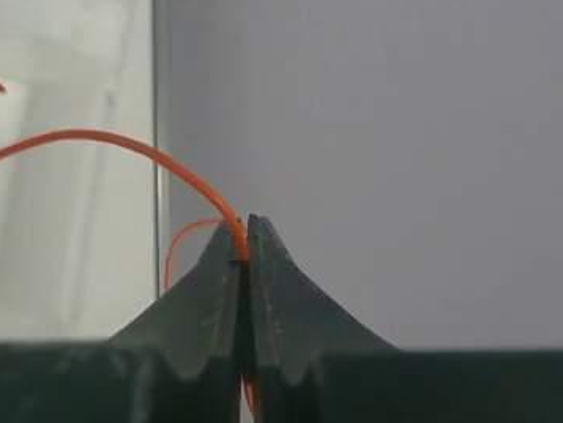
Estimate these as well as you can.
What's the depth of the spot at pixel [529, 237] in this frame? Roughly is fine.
0.28 metres
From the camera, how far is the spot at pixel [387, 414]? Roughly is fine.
0.03 metres
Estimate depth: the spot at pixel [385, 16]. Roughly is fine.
0.30 metres
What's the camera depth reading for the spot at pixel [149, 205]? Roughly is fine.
0.34 metres
